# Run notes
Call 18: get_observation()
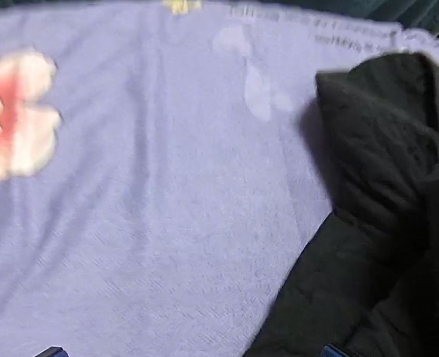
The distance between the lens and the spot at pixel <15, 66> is 0.26 m.
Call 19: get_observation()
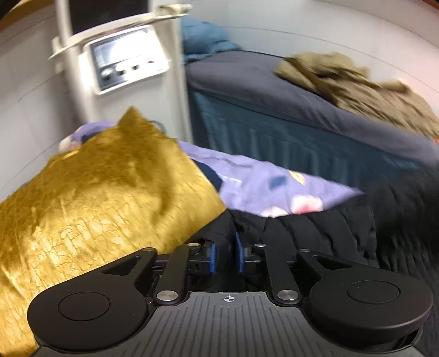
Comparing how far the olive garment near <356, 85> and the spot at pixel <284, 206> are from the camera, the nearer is the spot at pixel <284, 206>.
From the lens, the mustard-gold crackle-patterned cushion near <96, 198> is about 0.22 m away.
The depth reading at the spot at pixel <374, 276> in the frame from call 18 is 0.19 m.
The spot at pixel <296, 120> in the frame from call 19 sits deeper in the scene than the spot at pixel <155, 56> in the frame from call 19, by 0.20 m.
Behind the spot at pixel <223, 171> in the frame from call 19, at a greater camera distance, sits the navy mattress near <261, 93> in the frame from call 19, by 0.40 m.
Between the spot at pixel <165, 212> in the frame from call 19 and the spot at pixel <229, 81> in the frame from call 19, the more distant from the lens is the spot at pixel <229, 81> in the frame from call 19.
